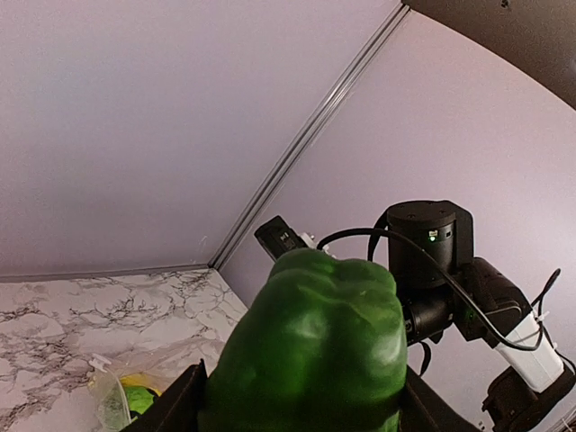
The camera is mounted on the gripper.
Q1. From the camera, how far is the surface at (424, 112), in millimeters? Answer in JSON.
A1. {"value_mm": 658}

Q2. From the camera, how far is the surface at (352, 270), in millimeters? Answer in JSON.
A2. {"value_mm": 91}

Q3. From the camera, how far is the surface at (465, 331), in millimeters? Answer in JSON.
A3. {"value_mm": 227}

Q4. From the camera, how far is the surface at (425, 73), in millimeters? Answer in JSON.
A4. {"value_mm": 658}

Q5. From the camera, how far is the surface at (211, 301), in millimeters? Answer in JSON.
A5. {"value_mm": 730}

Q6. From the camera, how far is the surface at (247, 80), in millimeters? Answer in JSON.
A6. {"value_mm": 546}

